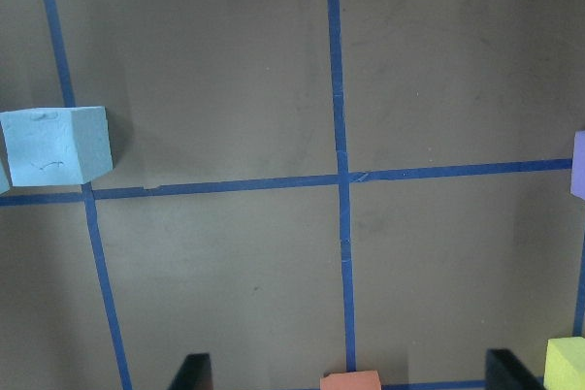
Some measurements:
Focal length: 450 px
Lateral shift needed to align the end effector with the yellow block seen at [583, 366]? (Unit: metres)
0.242 metres right
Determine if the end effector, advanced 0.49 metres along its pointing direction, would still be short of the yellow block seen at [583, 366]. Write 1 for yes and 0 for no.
0
